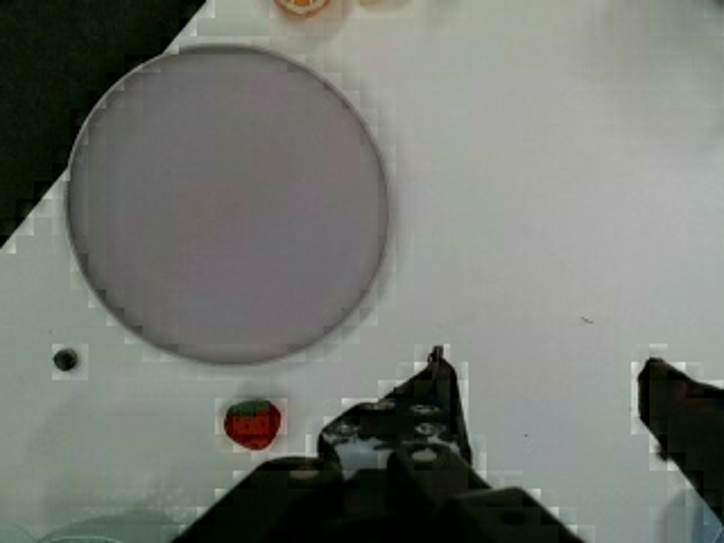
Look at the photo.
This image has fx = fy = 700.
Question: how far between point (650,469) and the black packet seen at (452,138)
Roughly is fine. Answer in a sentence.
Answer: I don't see any black packet in this image.

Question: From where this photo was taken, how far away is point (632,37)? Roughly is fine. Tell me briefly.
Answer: Around 50 cm.

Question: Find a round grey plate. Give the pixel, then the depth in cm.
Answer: (229,204), 50 cm

